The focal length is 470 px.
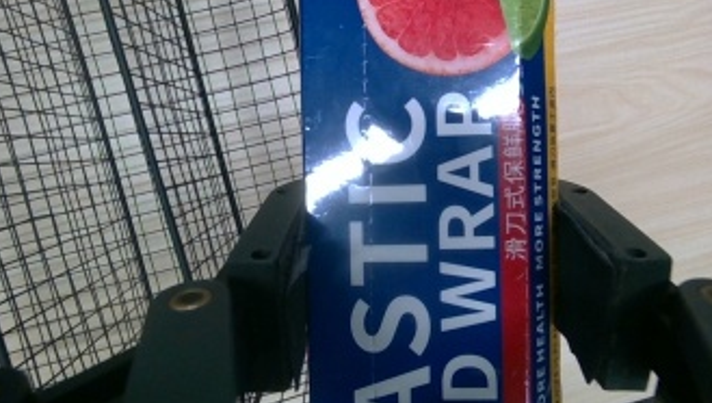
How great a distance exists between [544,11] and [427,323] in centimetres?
5.8

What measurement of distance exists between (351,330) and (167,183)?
28.2 centimetres

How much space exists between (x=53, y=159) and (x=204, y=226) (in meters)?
0.109

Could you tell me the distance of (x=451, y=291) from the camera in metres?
0.082

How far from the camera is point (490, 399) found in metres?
0.081

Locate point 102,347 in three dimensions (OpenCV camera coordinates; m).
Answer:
(-0.179, 0.103, 0.344)

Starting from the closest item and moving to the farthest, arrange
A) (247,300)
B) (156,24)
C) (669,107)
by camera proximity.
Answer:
(247,300)
(156,24)
(669,107)

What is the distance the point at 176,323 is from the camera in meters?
0.063

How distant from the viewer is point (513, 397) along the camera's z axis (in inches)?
3.19

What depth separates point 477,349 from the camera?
0.267 ft

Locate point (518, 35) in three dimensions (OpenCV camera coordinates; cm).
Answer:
(2.8, -2.9, 7.9)

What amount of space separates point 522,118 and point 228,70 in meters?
0.283

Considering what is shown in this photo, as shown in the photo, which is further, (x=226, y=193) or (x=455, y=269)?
(x=226, y=193)

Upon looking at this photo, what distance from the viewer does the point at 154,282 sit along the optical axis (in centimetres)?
34.0

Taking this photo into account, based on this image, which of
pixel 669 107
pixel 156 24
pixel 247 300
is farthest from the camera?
pixel 669 107

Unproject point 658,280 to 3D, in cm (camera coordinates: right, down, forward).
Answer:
(4.5, 1.2, 6.7)

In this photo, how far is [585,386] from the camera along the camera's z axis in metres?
0.377

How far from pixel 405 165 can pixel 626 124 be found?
0.344m

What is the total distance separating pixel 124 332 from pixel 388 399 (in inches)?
12.43

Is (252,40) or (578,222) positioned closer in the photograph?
(578,222)

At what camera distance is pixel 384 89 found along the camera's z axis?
82mm

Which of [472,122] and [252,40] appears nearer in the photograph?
[472,122]

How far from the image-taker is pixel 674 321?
0.064 meters
